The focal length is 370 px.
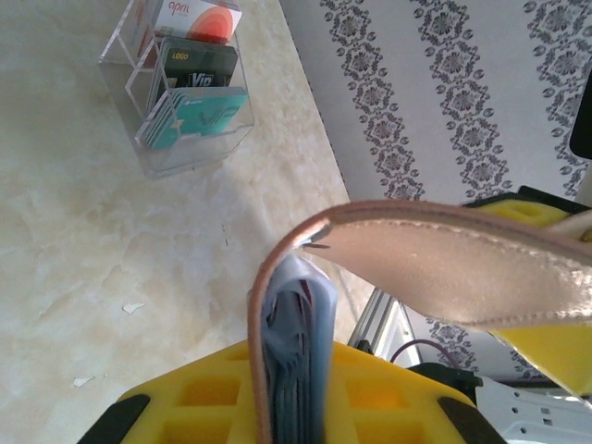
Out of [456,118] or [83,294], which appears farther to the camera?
[456,118]

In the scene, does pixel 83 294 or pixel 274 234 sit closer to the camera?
pixel 83 294

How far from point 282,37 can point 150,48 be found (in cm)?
34.8

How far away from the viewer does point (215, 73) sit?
11.92 inches

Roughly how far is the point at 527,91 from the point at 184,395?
0.63 meters

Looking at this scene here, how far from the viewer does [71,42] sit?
0.25 meters

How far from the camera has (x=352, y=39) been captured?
60.1cm

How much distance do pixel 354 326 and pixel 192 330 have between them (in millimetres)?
307

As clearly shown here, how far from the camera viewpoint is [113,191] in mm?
256

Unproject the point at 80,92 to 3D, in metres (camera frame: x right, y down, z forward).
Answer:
(-0.145, -0.092, 0.250)

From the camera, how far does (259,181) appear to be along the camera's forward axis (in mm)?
409

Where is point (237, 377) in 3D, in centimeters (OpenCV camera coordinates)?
(-1.0, 3.0, 7.0)

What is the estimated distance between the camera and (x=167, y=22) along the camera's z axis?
0.25 meters

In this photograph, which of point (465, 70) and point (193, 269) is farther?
point (465, 70)

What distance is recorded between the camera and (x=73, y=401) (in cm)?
20.6

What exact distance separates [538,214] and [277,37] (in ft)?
1.59

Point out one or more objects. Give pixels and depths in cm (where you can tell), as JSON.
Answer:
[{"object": "counter", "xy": [93, 259], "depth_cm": 23.3}, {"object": "clear rack", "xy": [186, 152]}, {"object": "card holder", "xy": [444, 267]}]

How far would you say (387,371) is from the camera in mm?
73
